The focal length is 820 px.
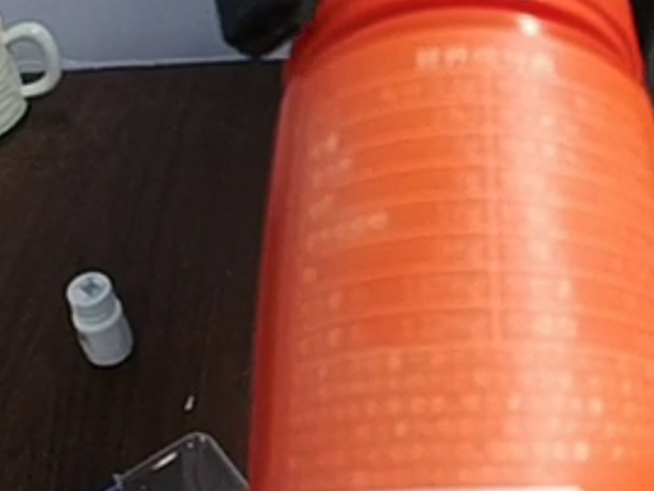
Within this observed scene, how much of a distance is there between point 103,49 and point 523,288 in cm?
76.7

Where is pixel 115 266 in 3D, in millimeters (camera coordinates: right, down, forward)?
(-139, 14, 527)

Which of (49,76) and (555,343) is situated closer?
(555,343)

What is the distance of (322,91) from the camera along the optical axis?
0.309ft

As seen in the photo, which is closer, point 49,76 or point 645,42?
point 645,42

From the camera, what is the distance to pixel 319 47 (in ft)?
0.32

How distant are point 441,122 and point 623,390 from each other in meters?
0.03

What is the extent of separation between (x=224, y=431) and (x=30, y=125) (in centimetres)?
36.1

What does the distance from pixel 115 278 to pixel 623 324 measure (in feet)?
1.56

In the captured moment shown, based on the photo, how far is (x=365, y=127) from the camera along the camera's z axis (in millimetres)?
86

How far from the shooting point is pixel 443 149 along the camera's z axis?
3.18 inches

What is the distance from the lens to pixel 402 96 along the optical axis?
0.09 metres

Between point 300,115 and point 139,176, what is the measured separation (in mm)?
520

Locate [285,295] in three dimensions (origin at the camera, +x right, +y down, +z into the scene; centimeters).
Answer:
(-0.4, 0.5, 8.6)

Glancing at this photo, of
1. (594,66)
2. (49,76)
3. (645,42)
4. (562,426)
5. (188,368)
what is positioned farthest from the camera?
(49,76)

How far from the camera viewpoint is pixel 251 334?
1.572 ft

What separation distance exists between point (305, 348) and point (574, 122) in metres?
0.04

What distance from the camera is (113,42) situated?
770 millimetres

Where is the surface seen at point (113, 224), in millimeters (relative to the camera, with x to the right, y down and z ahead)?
(-149, -14, 558)

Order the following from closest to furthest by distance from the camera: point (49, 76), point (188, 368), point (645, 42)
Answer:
1. point (645, 42)
2. point (188, 368)
3. point (49, 76)

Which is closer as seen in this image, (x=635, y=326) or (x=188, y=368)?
(x=635, y=326)

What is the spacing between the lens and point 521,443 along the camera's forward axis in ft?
0.22

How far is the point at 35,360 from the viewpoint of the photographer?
471mm
